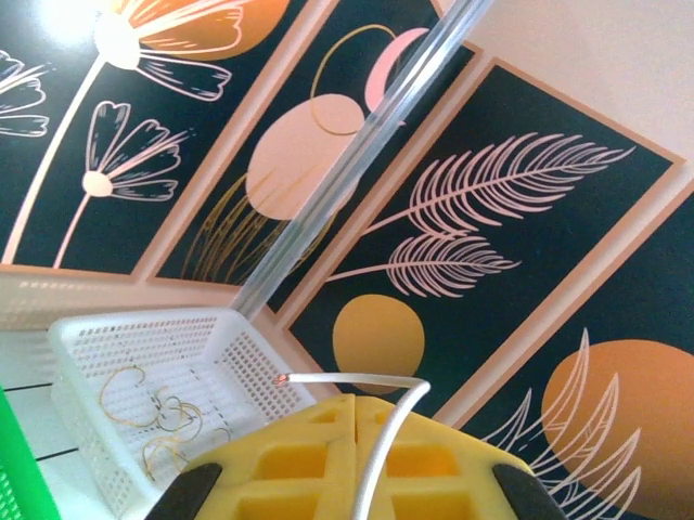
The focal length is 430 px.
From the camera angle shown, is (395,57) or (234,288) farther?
(234,288)

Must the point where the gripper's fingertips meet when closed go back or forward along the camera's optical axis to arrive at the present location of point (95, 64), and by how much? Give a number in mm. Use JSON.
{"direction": "forward", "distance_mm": 339}

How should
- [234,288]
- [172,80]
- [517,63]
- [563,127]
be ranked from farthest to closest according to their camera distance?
1. [234,288]
2. [517,63]
3. [563,127]
4. [172,80]

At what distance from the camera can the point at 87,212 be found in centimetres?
53.7

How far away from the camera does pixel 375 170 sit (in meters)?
0.800

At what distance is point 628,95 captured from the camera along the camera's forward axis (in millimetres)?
611

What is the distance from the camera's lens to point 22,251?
1.685 feet

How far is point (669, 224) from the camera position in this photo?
57.4cm

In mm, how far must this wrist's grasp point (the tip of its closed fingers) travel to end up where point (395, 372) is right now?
676

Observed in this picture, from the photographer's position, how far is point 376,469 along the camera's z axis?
6.3 centimetres

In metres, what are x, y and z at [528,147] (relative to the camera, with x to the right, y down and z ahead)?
(0.290, -0.181, 0.673)

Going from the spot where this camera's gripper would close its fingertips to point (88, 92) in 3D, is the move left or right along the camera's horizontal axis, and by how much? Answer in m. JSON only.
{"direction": "left", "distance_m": 0.271}

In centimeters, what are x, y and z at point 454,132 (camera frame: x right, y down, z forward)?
(18.8, -22.3, 73.3)

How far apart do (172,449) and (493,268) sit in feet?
1.774

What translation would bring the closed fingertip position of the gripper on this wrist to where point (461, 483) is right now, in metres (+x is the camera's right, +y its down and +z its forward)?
(0.015, -0.003, -0.034)

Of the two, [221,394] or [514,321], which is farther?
[221,394]

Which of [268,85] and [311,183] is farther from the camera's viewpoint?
[311,183]

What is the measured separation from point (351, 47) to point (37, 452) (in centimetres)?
66.3

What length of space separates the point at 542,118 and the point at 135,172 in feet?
1.970

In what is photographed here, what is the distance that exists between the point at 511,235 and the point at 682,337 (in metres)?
0.257

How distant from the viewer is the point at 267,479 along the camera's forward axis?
2.63 inches

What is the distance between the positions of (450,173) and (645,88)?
0.965 feet

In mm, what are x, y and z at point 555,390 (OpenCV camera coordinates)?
(309, 188, 624)

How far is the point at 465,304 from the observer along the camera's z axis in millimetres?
698

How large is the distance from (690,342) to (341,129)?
601mm

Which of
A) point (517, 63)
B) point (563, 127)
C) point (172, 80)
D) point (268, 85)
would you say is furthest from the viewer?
point (517, 63)

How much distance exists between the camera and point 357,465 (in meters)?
0.064
